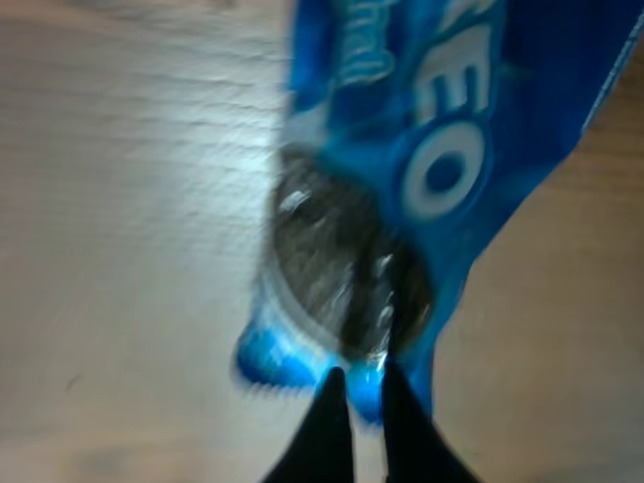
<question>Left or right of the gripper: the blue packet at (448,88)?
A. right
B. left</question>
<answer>A</answer>
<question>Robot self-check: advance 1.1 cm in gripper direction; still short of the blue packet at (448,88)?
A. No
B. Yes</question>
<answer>B</answer>
